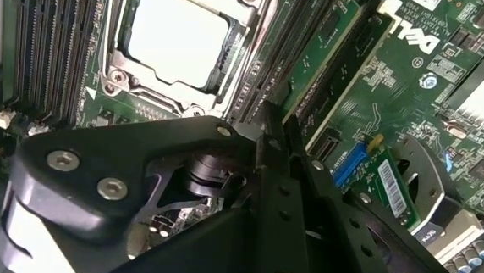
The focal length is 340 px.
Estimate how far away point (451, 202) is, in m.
0.123
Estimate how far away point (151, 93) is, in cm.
18.5
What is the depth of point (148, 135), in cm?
9.5
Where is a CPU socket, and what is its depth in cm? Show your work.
Location: (195, 15)
Edge pixels: (116, 16), (261, 42)
Span in pixels = sqrt((261 - 116)^2 + (42 - 16)^2) = 147 px
Physical span ≈ 7.2 cm
Depth = focal length * physical span / span in pixels = 340 * 7.2 / 147 = 16.7 cm
